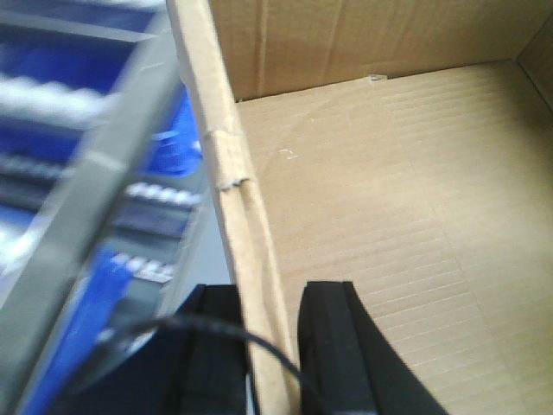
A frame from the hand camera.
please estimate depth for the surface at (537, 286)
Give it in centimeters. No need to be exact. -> 30
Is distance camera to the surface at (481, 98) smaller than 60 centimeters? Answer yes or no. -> yes
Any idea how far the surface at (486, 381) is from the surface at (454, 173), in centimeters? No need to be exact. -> 14
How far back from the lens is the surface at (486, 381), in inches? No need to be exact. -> 10
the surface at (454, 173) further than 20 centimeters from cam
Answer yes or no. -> yes
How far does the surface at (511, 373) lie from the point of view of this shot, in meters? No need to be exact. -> 0.27
